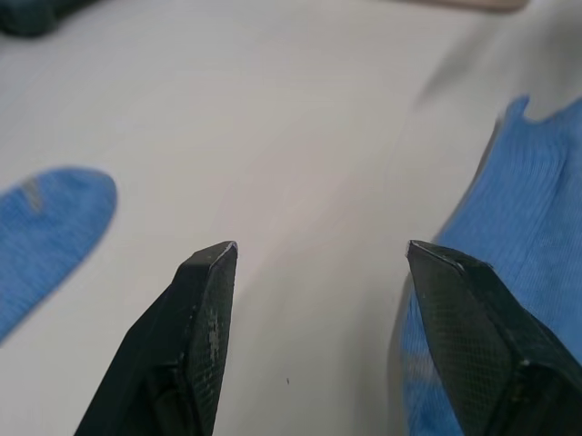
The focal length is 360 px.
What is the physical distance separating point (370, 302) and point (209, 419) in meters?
0.10

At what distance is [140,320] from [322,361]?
0.09 m

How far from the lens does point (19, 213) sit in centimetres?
19.9

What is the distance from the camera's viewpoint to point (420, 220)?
17.8 centimetres

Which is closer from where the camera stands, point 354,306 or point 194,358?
point 194,358

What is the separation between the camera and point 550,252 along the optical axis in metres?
0.15

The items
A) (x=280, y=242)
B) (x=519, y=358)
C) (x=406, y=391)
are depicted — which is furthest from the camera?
(x=280, y=242)

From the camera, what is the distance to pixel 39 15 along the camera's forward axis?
0.34m

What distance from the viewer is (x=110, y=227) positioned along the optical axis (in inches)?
7.91

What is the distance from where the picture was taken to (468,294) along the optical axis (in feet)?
0.22

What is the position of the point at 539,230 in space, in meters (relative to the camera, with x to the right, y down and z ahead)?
(0.113, 0.007, 0.160)

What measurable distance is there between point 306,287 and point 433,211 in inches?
3.01

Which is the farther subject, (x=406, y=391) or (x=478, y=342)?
(x=406, y=391)

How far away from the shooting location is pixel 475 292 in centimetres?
6.7

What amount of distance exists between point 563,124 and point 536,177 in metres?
0.05

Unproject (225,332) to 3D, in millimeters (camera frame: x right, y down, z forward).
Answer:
(-15, 27, 83)

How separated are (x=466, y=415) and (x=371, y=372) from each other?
66 millimetres

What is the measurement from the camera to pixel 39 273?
0.17m

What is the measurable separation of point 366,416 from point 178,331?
3.52 inches

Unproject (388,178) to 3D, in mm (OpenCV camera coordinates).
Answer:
(55, -20, 200)

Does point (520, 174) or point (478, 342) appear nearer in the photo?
point (478, 342)

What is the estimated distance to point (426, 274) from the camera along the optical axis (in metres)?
0.09

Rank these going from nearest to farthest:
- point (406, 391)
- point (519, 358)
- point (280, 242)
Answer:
point (519, 358), point (406, 391), point (280, 242)
